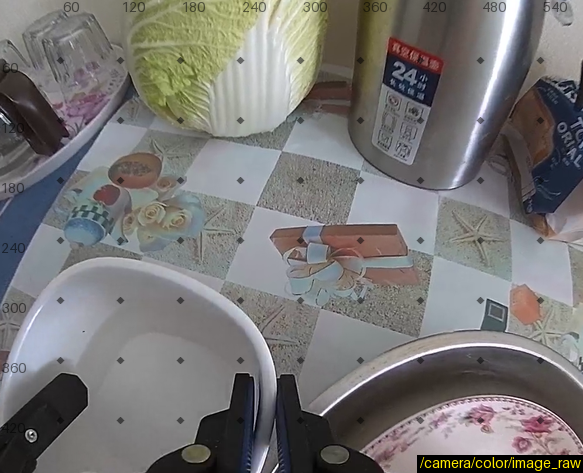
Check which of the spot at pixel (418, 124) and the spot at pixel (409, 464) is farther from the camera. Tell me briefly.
Probably the spot at pixel (418, 124).

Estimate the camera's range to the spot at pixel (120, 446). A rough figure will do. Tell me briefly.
That's 13 cm.

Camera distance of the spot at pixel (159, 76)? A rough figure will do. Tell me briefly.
21 cm from the camera.

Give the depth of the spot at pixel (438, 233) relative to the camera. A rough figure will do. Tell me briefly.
Around 25 cm.

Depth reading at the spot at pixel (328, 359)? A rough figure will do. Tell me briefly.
It's 21 cm away.

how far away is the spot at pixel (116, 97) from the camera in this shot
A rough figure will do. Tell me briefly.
34 cm.

